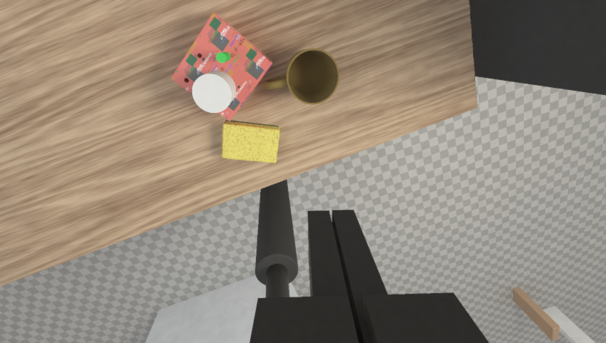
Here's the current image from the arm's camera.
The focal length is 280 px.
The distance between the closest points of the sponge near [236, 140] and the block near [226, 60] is 13mm.
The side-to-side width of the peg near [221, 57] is 11mm.
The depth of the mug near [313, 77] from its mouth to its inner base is 70mm.
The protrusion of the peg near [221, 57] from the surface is 43mm.
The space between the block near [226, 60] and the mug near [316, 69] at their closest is 6mm.
